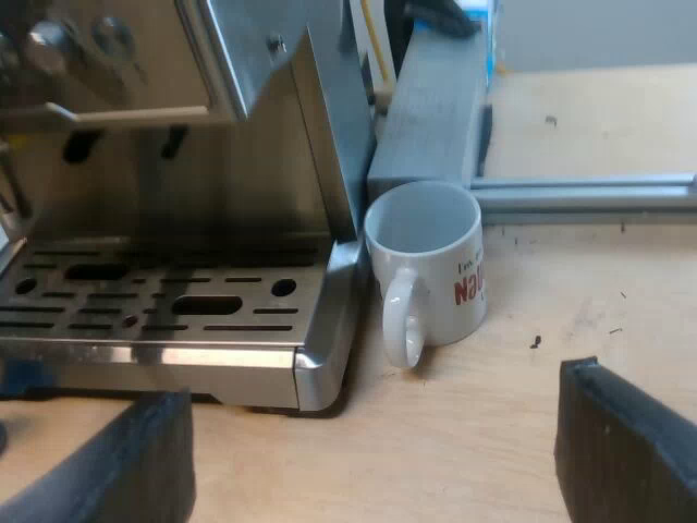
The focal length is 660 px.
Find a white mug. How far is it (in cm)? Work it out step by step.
Position in the image: (431, 272)
Edge pixels: (416, 182), (443, 345)
Span in the image = sqrt((443 - 416)^2 + (345 - 182)^2) = 165 px
Real span: about 12.1 cm
Depth = focal length * real span / span in the image = 660 * 12.1 / 165 = 48.4 cm
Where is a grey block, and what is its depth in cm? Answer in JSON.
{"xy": [431, 120], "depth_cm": 58.1}
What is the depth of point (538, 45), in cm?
120.3
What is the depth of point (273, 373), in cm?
44.2
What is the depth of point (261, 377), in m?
0.447
